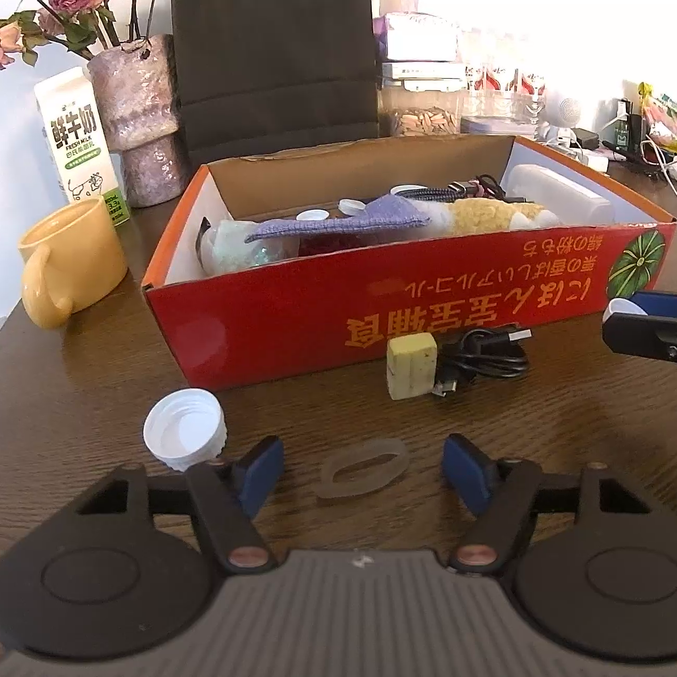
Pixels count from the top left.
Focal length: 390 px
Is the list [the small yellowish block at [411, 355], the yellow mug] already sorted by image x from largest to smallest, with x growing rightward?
yes

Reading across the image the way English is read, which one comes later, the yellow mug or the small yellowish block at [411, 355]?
the small yellowish block

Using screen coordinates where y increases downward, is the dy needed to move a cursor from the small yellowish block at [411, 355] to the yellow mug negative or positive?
negative

